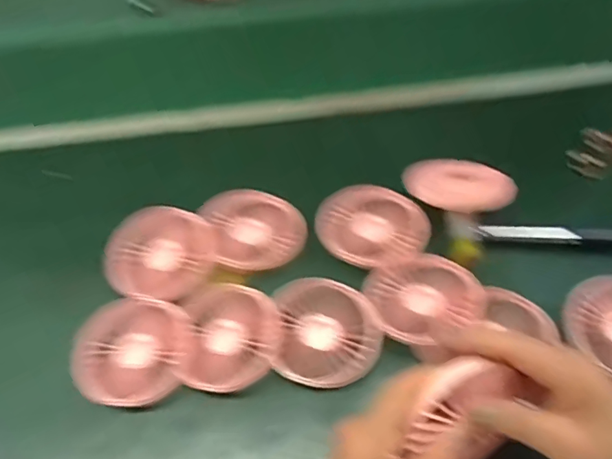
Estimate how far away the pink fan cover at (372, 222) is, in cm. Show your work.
Opposite edges: (314, 228), (431, 228)
True size ≈ 10.8 cm
Size in the image = 431 − 314 = 117 px
Focal length ≈ 500 px
Depth = focal length × true size ÷ size in the image = 500 × 10.8 ÷ 117 = 46.2 cm
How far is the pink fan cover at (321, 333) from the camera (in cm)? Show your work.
Opposite edges: (280, 340), (384, 340)
True size ≈ 8.4 cm
Size in the image = 384 − 280 = 104 px
Depth = focal length × true size ÷ size in the image = 500 × 8.4 ÷ 104 = 40.4 cm
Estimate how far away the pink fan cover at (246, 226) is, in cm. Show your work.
Opposite edges: (198, 214), (302, 214)
True size ≈ 9.6 cm
Size in the image = 302 − 198 = 104 px
Depth = focal length × true size ÷ size in the image = 500 × 9.6 ÷ 104 = 46.2 cm
